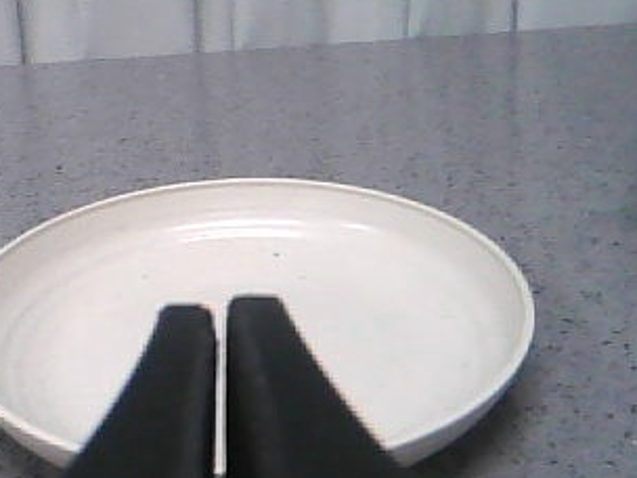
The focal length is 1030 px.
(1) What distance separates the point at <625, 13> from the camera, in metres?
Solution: Depth: 0.81 m.
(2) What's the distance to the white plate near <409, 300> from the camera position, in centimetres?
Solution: About 40 cm.
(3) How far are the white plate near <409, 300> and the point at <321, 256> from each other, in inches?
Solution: Roughly 2 in.
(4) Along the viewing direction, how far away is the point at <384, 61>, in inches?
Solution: About 29 in.
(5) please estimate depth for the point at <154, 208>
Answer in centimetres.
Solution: Around 44 cm.
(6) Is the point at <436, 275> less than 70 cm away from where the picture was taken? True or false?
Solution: true
